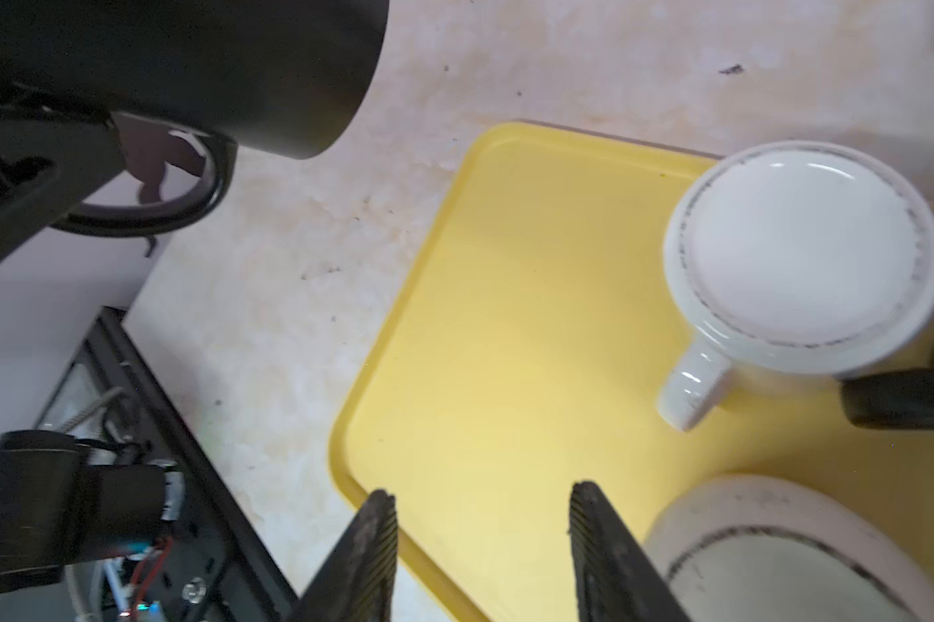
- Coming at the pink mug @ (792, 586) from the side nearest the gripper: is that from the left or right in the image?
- Left
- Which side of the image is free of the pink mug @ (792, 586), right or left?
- Left
